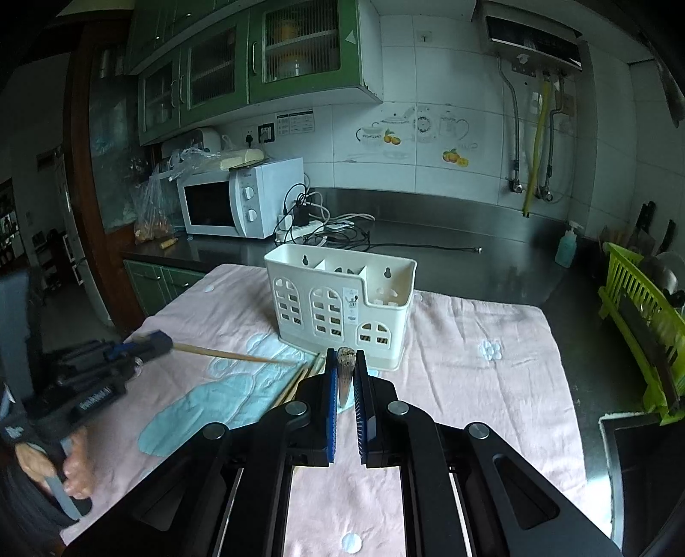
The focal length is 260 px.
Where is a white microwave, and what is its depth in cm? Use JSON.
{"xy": [240, 202], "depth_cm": 77.6}
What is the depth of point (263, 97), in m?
0.62
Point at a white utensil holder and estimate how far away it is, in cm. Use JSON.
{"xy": [343, 309], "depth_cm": 32.4}
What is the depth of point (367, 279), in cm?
36.0
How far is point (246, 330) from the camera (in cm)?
43.5
